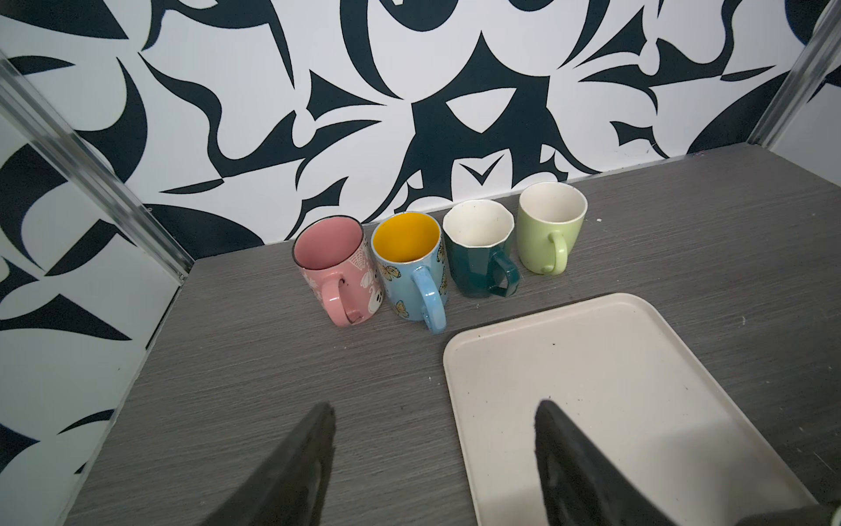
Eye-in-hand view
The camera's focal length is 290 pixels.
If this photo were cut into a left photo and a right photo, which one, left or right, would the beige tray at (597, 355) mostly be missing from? left
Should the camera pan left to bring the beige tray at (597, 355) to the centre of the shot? no
